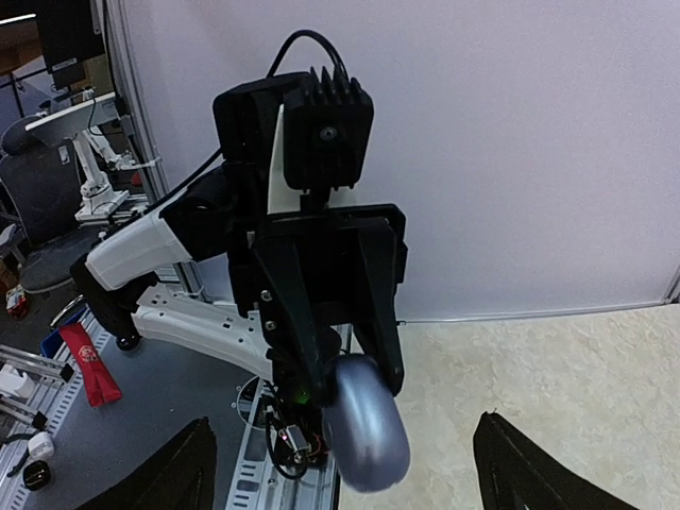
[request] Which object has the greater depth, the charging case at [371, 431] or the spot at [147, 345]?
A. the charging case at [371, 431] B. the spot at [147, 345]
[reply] B.
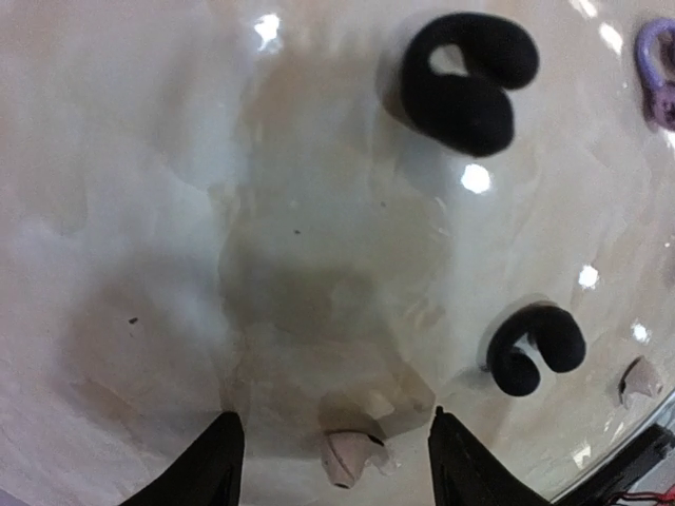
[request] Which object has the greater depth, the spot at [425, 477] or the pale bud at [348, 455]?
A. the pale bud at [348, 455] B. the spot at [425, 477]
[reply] B.
